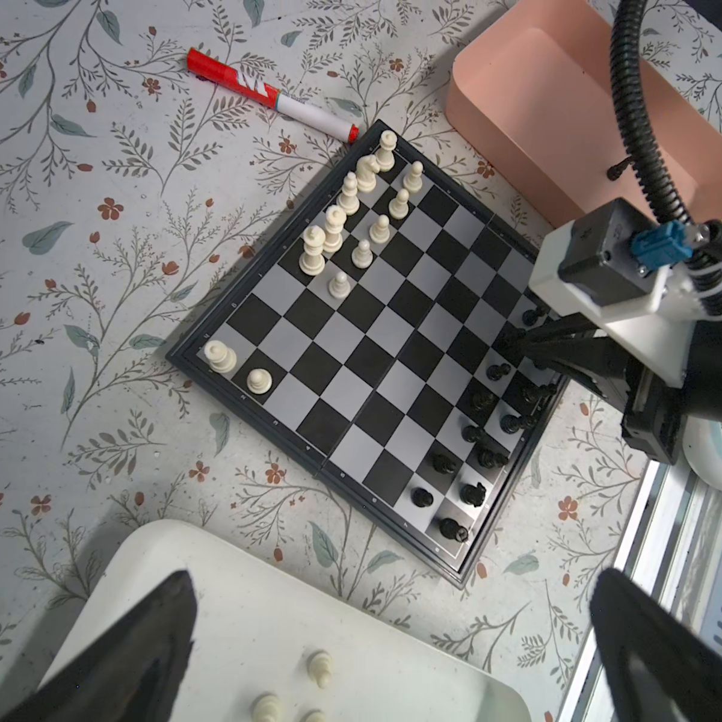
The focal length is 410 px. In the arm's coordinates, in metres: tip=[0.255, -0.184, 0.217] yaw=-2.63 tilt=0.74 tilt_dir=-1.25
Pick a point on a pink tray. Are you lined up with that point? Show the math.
Pink tray: at (531, 106)
Where the gripper would land, going straight down: (339, 515)
Gap right in the image: about 0.180 m
Gap up in the image: about 0.359 m
Image right, in the arm's axes = (cos(yaw), sin(yaw)) = (cos(-2.63), sin(-2.63)) = (-0.872, -0.490)
Image up, in the arm's axes = (-sin(yaw), cos(yaw)) = (0.490, -0.872)
Move = gap right * image right + gap up * image up = 0.180 * (-0.872, -0.490) + 0.359 * (0.490, -0.872) = (0.019, -0.401) m
New position = tip + move = (0.255, -0.184) + (0.019, -0.401) = (0.274, -0.585) m
Distance to move = sqrt(0.019^2 + (-0.401)^2) = 0.401 m
Lined up (within 0.02 m)? 0.401 >= 0.02, so no
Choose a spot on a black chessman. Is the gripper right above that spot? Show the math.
Black chessman: at (455, 532)
Where the gripper would land, going straight down: (339, 515)
Gap right in the image: about 0.075 m
Gap up in the image: about -0.009 m
Image right, in the arm's axes = (cos(yaw), sin(yaw)) = (cos(-2.63), sin(-2.63)) = (-0.872, -0.490)
Image up, in the arm's axes = (-sin(yaw), cos(yaw)) = (0.490, -0.872)
Move = gap right * image right + gap up * image up = 0.075 * (-0.872, -0.490) + (-0.009) * (0.490, -0.872) = (-0.070, -0.029) m
New position = tip + move = (0.255, -0.184) + (-0.070, -0.029) = (0.185, -0.213) m
Distance to move = sqrt((-0.070)^2 + (-0.029)^2) = 0.076 m
Lined up (within 0.02 m)? 0.076 >= 0.02, so no
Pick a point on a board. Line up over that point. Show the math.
Board: at (378, 359)
Where the gripper would land, going straight down: (339, 515)
Gap right in the image: about 0.024 m
Gap up in the image: about 0.102 m
Image right, in the arm's axes = (cos(yaw), sin(yaw)) = (cos(-2.63), sin(-2.63)) = (-0.872, -0.490)
Image up, in the arm's axes = (-sin(yaw), cos(yaw)) = (0.490, -0.872)
Move = gap right * image right + gap up * image up = 0.024 * (-0.872, -0.490) + 0.102 * (0.490, -0.872) = (0.029, -0.101) m
New position = tip + move = (0.255, -0.184) + (0.029, -0.101) = (0.284, -0.285) m
Distance to move = sqrt(0.029^2 + (-0.101)^2) = 0.105 m
Already lined up (within 0.02 m)? 0.105 >= 0.02, so no
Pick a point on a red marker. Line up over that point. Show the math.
Red marker: at (210, 68)
Where the gripper would land, going straight down: (339, 515)
Gap right in the image: about -0.116 m
Gap up in the image: about 0.324 m
Image right, in the arm's axes = (cos(yaw), sin(yaw)) = (cos(-2.63), sin(-2.63)) = (-0.872, -0.490)
Image up, in the arm's axes = (-sin(yaw), cos(yaw)) = (0.490, -0.872)
Move = gap right * image right + gap up * image up = -0.116 * (-0.872, -0.490) + 0.324 * (0.490, -0.872) = (0.260, -0.226) m
New position = tip + move = (0.255, -0.184) + (0.260, -0.226) = (0.515, -0.410) m
Distance to move = sqrt(0.260^2 + (-0.226)^2) = 0.344 m
Already lined up (within 0.02 m)? 0.344 >= 0.02, so no
